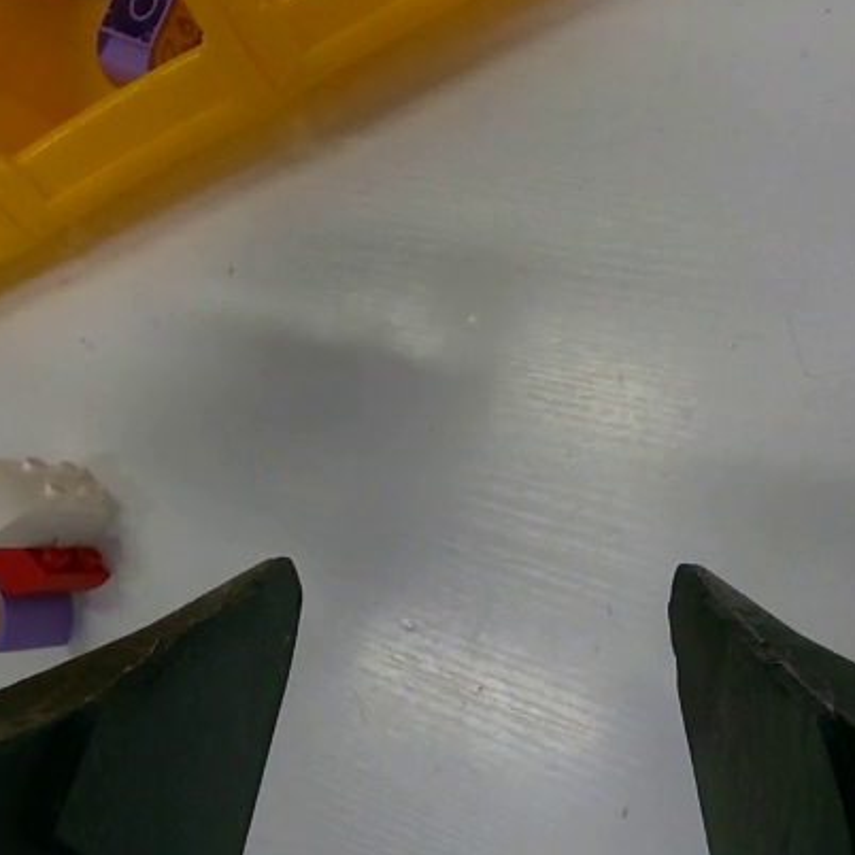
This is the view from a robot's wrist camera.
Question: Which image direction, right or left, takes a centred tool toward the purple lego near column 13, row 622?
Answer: Left

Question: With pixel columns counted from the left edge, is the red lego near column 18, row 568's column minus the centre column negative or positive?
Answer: Negative

